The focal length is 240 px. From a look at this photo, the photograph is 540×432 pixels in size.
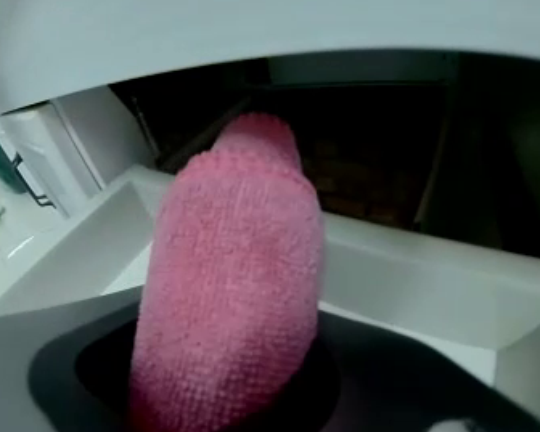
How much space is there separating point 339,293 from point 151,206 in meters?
0.131

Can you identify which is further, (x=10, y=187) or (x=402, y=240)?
(x=10, y=187)

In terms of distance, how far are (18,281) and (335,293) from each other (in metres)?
0.173

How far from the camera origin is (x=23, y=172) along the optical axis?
26.7 cm

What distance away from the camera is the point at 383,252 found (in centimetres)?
9.8

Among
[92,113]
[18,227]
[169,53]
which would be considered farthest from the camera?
[18,227]

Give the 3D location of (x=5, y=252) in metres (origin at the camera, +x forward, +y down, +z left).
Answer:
(0.868, 0.307, 1.435)

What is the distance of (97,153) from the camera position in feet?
0.448

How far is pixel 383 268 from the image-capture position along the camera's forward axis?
102mm

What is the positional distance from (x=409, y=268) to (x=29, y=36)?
17.3 centimetres

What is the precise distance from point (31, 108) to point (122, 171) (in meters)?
0.083

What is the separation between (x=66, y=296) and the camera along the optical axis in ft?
0.403

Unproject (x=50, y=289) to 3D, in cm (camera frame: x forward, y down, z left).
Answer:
(11.1, 5.4, 12.9)

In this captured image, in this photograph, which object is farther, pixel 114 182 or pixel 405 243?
pixel 114 182

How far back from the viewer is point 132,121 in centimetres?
15.7

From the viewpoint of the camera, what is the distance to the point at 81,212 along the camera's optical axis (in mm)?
122

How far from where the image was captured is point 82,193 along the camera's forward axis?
147 millimetres
